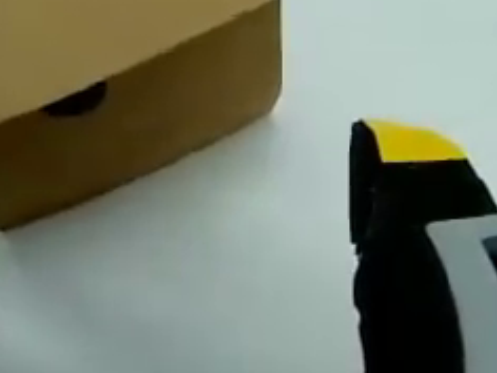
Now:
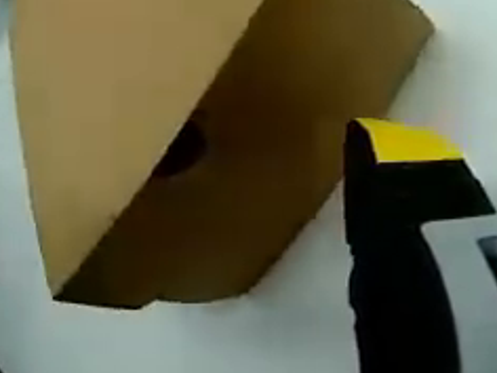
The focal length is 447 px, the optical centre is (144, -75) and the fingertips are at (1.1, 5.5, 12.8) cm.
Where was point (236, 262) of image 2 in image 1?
[31, 198]
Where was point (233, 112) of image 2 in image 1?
[125, 93]
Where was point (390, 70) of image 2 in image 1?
[244, 112]
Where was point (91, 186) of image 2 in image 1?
out of view
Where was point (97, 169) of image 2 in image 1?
out of view
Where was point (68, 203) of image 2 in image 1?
out of view
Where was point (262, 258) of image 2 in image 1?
[52, 203]
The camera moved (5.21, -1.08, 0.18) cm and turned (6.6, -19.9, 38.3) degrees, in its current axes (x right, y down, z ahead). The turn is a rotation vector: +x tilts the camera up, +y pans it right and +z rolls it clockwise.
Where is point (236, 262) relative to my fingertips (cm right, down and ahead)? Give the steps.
Match in image 1: (31, 198)
Lens distortion: large, but it mostly cancels out here
Corrected for the turn = (31, 198) rotated by (-6.6, 19.9, -38.3) degrees = (412, 246)
Disparity in x = 412 - 236 = 176 px
Pixels from centre = 412 - 144 = 268 px
Depth = (focal length * move right - pixels from centre * move ahead) / disparity = (447 * 5.21 - 268 * 0.18) / 176 = (2328.87 - 48.24) / 176 = 2280.63 / 176 = 13.0 cm
Right of the camera ~ 3.5 cm
Down from the camera ~ 12.7 cm
Offset = (right, down, depth) - fingertips = (3.5, 12.7, 13.0) - (1.1, 5.5, 12.8) = (2.4, 7.2, 0.2) cm
Between the fingers? no
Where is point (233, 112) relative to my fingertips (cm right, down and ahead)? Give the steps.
Match in image 1: (125, 93)
Lens distortion: large, but it mostly cancels out here
Corrected for the turn = (125, 93) rotated by (-6.6, 19.9, -38.3) degrees = (423, 87)
Disparity in x = 423 - 233 = 190 px
Pixels from centre = 423 - 144 = 279 px
Depth = (focal length * move right - pixels from centre * move ahead) / disparity = (447 * 5.21 - 279 * 0.18) / 190 = (2328.87 - 50.22) / 190 = 2278.65 / 190 = 12.0 cm
Right of the camera ~ 2.6 cm
Down from the camera ~ 5.4 cm
Offset = (right, down, depth) - fingertips = (2.6, 5.4, 12.0) - (1.1, 5.5, 12.8) = (1.5, -0.1, -0.8) cm
Between the fingers? yes
